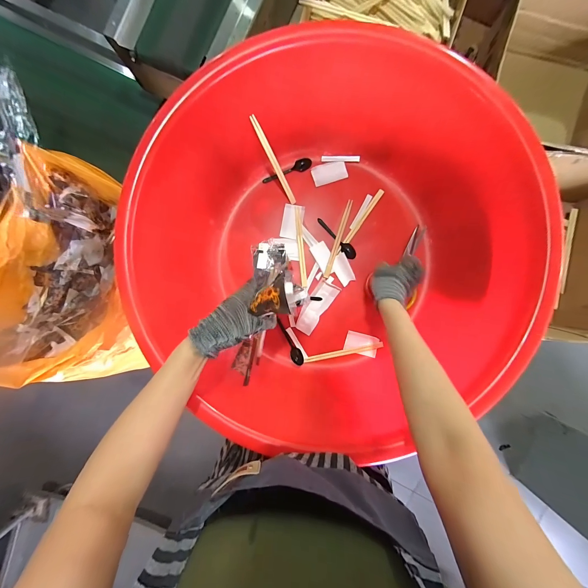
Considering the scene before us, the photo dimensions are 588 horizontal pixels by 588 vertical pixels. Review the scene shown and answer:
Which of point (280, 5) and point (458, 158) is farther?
point (280, 5)

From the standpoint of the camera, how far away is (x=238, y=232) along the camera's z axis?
62.2cm

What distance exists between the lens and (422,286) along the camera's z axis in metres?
0.578

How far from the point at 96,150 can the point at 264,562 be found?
1.070 meters

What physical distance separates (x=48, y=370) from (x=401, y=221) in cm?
83.1

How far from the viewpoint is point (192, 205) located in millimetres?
523

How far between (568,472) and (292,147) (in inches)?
69.73

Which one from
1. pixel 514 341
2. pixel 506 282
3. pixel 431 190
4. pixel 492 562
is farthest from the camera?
pixel 431 190

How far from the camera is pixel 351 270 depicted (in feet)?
1.954

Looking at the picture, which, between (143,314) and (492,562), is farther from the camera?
(143,314)

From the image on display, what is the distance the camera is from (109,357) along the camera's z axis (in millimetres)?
656

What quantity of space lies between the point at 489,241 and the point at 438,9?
0.446m

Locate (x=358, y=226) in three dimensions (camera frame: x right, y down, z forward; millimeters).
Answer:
(151, -159, 600)

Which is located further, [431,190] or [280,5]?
[280,5]

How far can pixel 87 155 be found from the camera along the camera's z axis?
31.22 inches

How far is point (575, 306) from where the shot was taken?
21.03 inches

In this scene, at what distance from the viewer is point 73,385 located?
1453mm

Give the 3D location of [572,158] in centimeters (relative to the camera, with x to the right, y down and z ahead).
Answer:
(51.2, -24.9, 46.6)

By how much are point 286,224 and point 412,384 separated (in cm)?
42.4

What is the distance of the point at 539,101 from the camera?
1.966ft

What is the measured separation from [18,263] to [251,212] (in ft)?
1.832

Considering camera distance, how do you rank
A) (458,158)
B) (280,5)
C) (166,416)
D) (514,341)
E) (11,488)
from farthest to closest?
(11,488), (280,5), (458,158), (514,341), (166,416)

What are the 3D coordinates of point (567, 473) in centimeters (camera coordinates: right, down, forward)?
(123.3, 81.0, 114.3)
